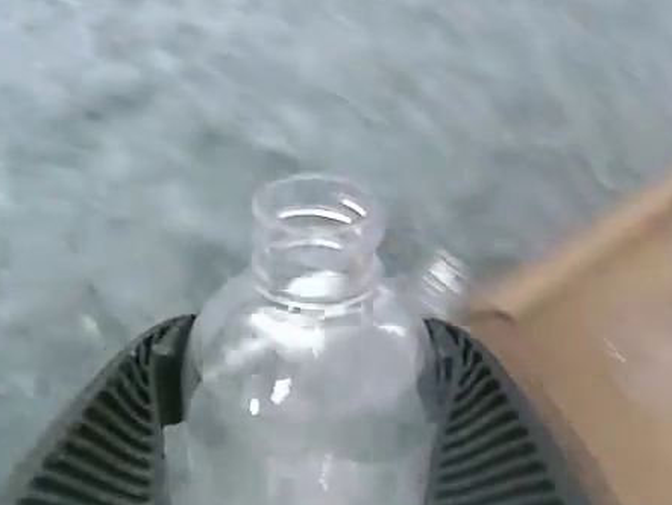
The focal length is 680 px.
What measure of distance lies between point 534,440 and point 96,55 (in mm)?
215

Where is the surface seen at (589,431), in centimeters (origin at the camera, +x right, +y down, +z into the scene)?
(8.3, 5.9, 22.7)

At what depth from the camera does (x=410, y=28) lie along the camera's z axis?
0.27m

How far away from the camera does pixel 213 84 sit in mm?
255

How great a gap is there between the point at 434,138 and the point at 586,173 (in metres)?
0.06

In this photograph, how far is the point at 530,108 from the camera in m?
0.27

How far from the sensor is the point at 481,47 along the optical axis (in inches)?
10.85

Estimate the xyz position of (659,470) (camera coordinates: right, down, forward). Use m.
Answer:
(0.106, 0.072, 0.228)

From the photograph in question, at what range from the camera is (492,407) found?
0.359 ft

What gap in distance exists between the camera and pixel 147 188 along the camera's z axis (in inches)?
9.61

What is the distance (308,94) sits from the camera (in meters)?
0.26

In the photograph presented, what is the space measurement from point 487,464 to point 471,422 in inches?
0.40

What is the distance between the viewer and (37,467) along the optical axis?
9.2 centimetres

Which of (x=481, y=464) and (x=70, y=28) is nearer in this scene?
(x=481, y=464)

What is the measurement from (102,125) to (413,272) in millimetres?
125

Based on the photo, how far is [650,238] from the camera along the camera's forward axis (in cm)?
26.4

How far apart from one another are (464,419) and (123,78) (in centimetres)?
19.6

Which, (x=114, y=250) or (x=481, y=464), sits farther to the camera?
(x=114, y=250)

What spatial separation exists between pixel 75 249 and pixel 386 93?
12.9 cm

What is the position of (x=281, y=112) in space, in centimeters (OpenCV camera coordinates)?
(-2.1, -5.3, 25.8)
